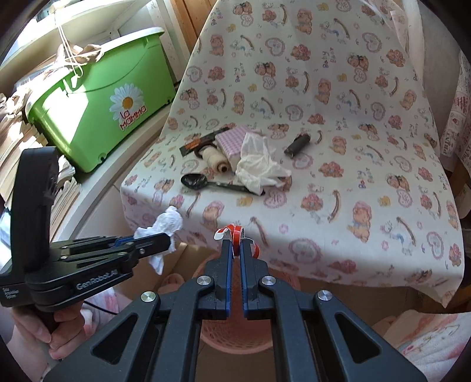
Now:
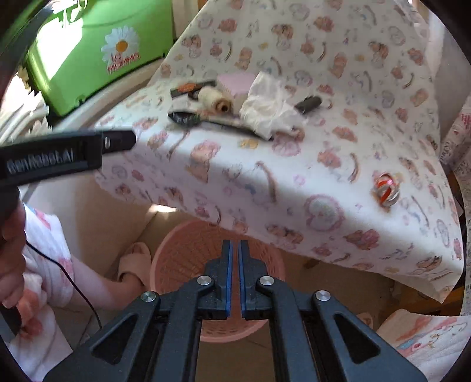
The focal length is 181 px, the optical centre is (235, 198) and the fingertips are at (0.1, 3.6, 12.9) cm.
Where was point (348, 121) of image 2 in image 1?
[336, 152]
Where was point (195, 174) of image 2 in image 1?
[208, 228]
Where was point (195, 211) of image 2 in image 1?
[217, 248]
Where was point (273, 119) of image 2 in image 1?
[261, 177]
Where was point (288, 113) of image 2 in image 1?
[273, 169]
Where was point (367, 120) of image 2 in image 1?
[356, 144]
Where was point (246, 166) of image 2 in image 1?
[243, 222]
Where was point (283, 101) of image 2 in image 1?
[268, 157]
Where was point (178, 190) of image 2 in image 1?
[201, 234]
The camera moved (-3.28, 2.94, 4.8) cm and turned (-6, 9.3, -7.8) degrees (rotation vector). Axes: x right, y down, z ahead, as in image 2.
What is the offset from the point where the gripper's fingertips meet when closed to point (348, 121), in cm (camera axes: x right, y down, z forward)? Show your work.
Same point in image 1: (336, 152)
Lens distortion: too large to triangulate
Depth ≈ 18.6 cm
Right of the camera ≈ 14.7 cm
Down from the camera ≈ -10.0 cm
From the fingertips = (right, down, depth) - fingertips = (14.7, -10.0, 18.6) - (0.1, 3.6, 12.9) = (14.6, -13.6, 5.7) cm
Between the fingers? no
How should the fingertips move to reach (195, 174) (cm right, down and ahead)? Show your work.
Same point in image 1: (208, 228)
Lens distortion: small
With the camera's turn undone = (208, 228) rotated by (6, -9.3, 7.8) degrees = (175, 204)
Shift in y = 204 - 174 = 30 px
Pixels from centre = 204 - 198 = 6 px
Depth = (focal length * move down - pixels from centre * move ahead) / shift = (181 * 2.94 - 6 * 4.8) / 30 = (532.14 - 28.8) / 30 = 503.34 / 30 = 16.8 cm
Right of the camera = (x - centre x) * depth / focal length = (195 - 235) * 16.8 / 181 = -3.7 cm
Down from the camera = (y - centre y) * depth / focal length = (174 - 198) * 16.8 / 181 = -2.2 cm
From the fingertips = (right, down, depth) - fingertips = (-3.7, -2.2, 16.8) - (0.1, 3.6, 12.9) = (-3.8, -5.8, 3.9) cm
Between the fingers? no
